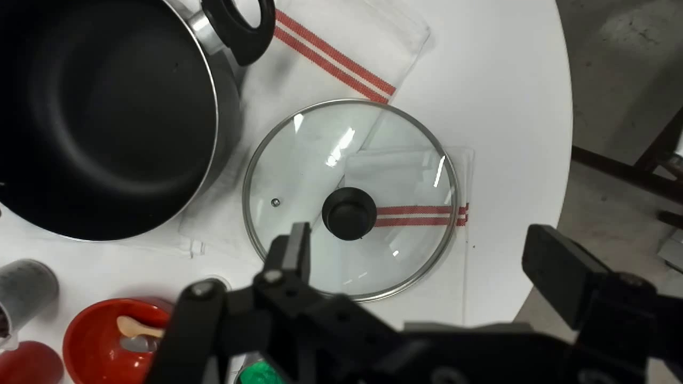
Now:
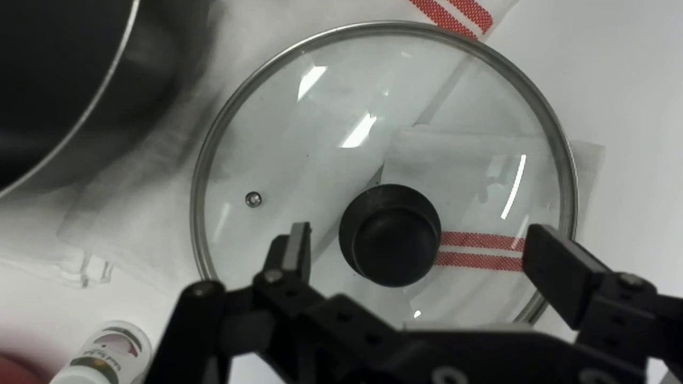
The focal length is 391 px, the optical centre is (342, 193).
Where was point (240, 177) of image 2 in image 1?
[266, 191]
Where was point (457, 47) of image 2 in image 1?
[376, 106]
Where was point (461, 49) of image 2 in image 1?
[379, 107]
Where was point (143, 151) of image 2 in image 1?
[214, 183]
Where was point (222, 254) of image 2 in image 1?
[263, 232]
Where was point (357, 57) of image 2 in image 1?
[321, 119]
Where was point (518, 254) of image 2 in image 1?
[430, 215]
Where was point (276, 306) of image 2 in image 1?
on the gripper
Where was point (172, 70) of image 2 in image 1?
[228, 148]
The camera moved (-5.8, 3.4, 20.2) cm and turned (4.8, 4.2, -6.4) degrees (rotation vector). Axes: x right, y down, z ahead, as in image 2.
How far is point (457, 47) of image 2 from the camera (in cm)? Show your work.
In image 1: (376, 106)
Lens distortion: small
With the camera's turn undone = (376, 106) rotated by (-4.8, -4.2, 6.4) degrees = (354, 143)
Parallax in x = 354 - 457 = -103 px
Pixels from centre = 354 - 342 = 12 px
Depth = (focal length * move right - pixels from centre * move ahead) / parallax = (391 * (-5.8) - 12 * 20.2) / (-103) = (-2267.8 - 242.4) / (-103) = -2510.2 / (-103) = 24.4 cm
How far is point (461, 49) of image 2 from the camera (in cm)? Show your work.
In image 1: (379, 107)
Lens distortion: small
With the camera's turn undone = (379, 107) rotated by (-4.8, -4.2, 6.4) degrees = (357, 144)
Parallax in x = 357 - 461 = -104 px
Pixels from centre = 357 - 342 = 15 px
Depth = (focal length * move right - pixels from centre * move ahead) / parallax = (391 * (-5.8) - 15 * 20.2) / (-104) = (-2267.8 - 303) / (-104) = -2570.8 / (-104) = 24.7 cm
